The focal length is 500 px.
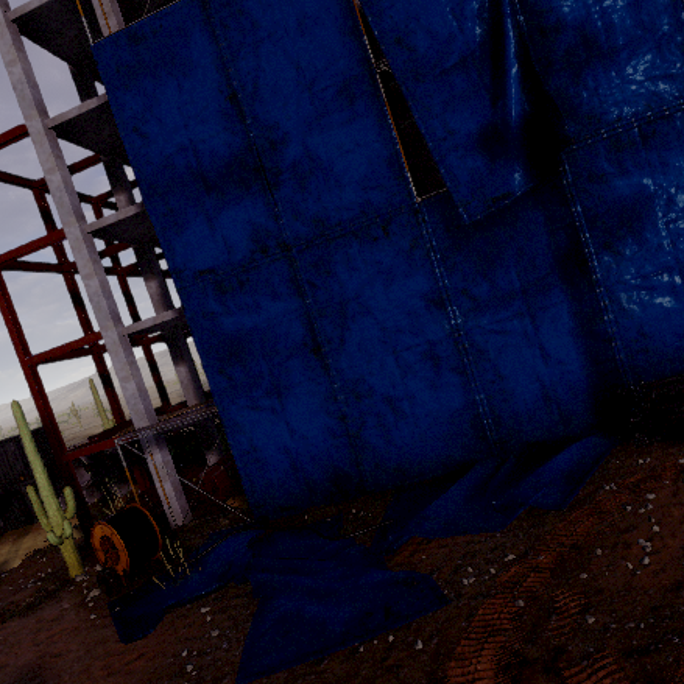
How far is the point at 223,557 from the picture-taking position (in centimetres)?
1391

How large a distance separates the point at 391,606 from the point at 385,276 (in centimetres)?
886

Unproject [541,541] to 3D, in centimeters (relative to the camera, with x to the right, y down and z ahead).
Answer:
(400, 400, 985)

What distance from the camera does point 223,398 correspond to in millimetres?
16154

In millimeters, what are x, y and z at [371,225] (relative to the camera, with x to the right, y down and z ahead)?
(886, -3438, 14731)

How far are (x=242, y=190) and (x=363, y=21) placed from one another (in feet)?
21.9

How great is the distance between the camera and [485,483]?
13.3 metres

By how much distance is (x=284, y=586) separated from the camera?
11271mm

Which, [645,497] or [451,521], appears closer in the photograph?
[645,497]

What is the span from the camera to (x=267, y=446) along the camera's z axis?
16039 millimetres

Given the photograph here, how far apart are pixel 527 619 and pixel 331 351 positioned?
30.1 ft

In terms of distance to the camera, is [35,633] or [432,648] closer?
[432,648]

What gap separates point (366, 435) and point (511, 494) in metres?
4.96

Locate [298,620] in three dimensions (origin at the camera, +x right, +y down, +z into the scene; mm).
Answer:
(-865, 5588, 9925)

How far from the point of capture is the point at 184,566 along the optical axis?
48.3 feet

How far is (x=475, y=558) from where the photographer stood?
32.9 ft

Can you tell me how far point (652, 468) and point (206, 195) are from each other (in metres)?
14.2

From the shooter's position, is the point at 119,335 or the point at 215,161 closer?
the point at 215,161

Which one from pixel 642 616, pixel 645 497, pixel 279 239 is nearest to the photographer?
pixel 642 616

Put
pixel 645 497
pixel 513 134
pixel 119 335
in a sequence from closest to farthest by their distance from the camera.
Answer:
1. pixel 645 497
2. pixel 513 134
3. pixel 119 335

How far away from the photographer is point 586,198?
44.5 feet

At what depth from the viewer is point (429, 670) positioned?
7.53 m

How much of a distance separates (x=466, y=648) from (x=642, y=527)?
4224 mm
